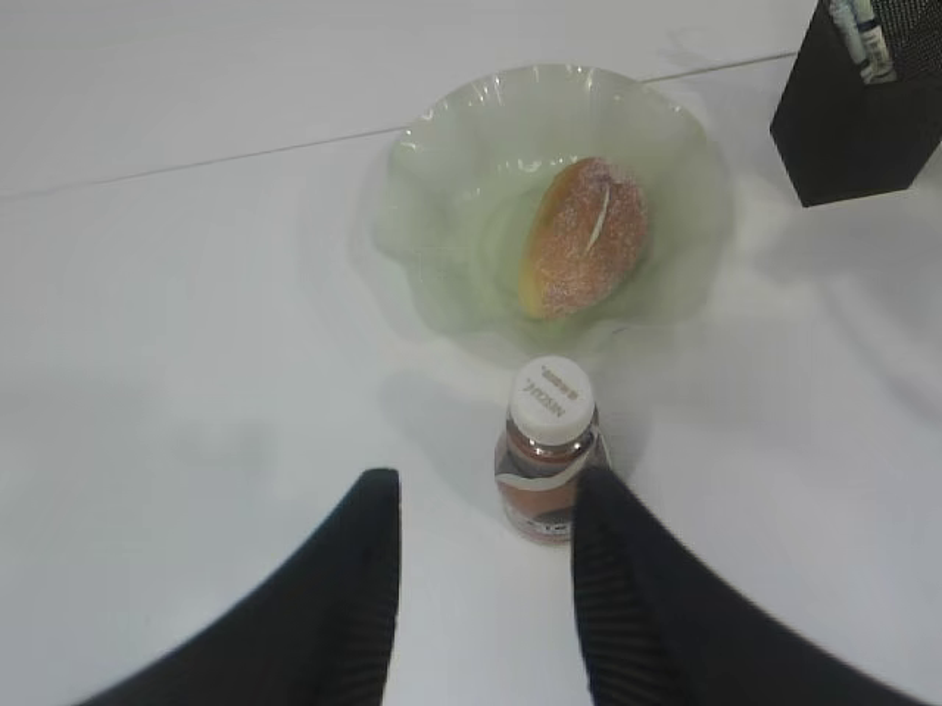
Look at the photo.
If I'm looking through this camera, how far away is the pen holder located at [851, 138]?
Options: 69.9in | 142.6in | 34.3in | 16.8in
16.8in
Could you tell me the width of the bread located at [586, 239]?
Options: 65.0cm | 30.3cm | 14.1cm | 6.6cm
6.6cm
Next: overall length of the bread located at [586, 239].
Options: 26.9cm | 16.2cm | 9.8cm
9.8cm
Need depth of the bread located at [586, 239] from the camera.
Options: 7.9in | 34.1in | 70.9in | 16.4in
16.4in
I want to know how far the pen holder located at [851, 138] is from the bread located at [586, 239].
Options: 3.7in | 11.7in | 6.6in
6.6in
